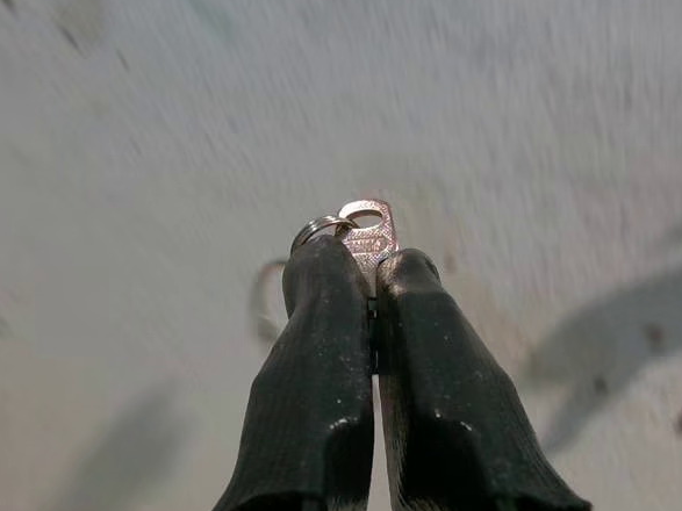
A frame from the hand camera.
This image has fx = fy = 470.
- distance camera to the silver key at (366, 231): 134 millimetres.
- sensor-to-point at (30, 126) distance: 204 millimetres.
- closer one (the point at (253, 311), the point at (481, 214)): The point at (481, 214).
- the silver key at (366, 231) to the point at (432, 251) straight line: 37 millimetres.
